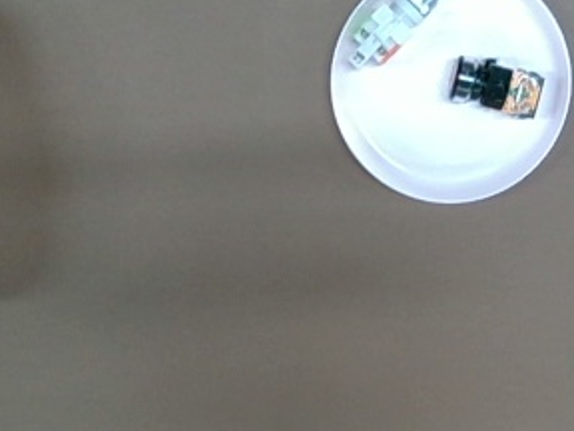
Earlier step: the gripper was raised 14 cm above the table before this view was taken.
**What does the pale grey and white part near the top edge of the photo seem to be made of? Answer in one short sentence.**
It seems to be made mostly of plastic.

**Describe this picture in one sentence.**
A pale plate holding two small parts, one black and orange and one pale grey and white, sits at the upper right of a plain brownish surface.

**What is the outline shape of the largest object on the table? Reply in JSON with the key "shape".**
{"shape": "round"}

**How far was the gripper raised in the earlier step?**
14 cm

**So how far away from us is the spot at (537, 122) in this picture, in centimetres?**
58.0cm

